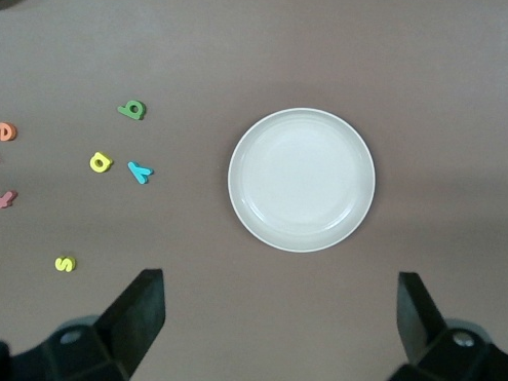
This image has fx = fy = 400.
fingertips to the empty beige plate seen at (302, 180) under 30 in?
yes

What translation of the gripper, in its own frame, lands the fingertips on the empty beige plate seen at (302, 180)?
0.1 in to the right, then 1.8 in down, then 15.3 in forward

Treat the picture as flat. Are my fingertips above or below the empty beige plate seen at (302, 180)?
below

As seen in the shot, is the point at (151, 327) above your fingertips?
no

